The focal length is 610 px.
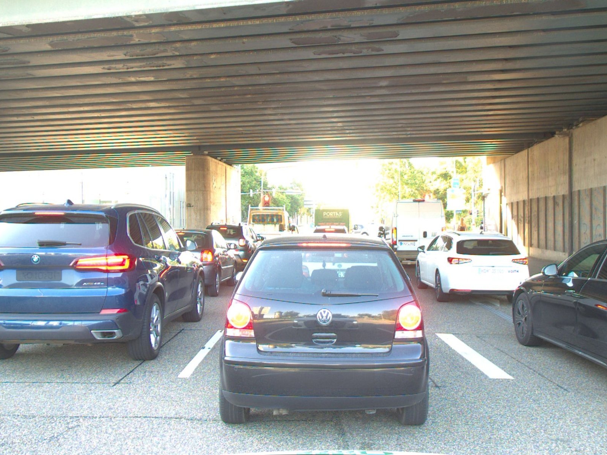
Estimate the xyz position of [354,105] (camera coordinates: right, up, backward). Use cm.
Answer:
(161, 365, -1918)

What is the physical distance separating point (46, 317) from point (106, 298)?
1.97ft

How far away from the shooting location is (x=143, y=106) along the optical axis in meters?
18.9

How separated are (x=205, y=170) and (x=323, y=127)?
28.8 feet

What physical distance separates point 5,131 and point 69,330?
20.0 metres

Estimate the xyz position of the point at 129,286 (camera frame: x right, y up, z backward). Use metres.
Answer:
(-1.81, -0.59, -6.39)

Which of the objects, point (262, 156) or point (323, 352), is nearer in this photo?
point (323, 352)

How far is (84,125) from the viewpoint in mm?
22485

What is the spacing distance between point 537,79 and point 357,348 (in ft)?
45.4

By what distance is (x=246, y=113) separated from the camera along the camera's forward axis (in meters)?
20.2

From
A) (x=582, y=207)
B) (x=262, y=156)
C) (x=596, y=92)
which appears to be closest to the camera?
(x=596, y=92)

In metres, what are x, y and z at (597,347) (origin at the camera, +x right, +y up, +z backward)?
(3.04, -1.19, -6.31)

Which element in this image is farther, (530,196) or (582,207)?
(530,196)

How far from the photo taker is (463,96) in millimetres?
17824

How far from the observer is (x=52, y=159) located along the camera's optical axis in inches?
1335

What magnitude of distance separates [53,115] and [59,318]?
629 inches

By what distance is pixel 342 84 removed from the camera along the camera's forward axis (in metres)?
16.2

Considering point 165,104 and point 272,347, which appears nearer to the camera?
point 272,347

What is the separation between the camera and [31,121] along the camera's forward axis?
21455mm

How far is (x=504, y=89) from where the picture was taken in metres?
17.1

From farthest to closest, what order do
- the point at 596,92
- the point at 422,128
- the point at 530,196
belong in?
the point at 530,196, the point at 422,128, the point at 596,92

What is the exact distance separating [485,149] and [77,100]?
2169cm

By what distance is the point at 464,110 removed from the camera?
2044 cm
